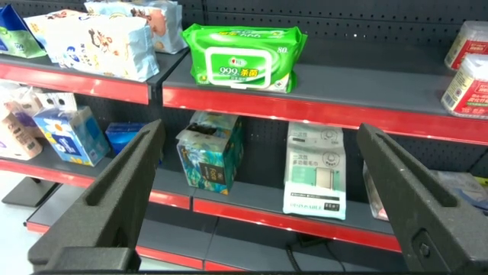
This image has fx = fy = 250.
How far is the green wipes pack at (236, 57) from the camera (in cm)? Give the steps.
Real size ≈ 17.8 cm
Edges: (192, 56), (296, 60)
Size in the image = √((296 − 192)² + (60 − 56)²) = 104 px
Depth = focal length × real size / size in the image = 250 × 17.8 / 104 = 42.8 cm
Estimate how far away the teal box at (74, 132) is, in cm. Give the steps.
Real size ≈ 19.0 cm
Edges: (58, 109), (95, 164)
Size in the image = √((95 − 58)² + (164 − 109)²) = 66 px
Depth = focal length × real size / size in the image = 250 × 19.0 / 66 = 72.0 cm
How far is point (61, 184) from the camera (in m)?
1.130
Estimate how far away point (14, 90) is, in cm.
74.7
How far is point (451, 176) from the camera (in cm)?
75.3
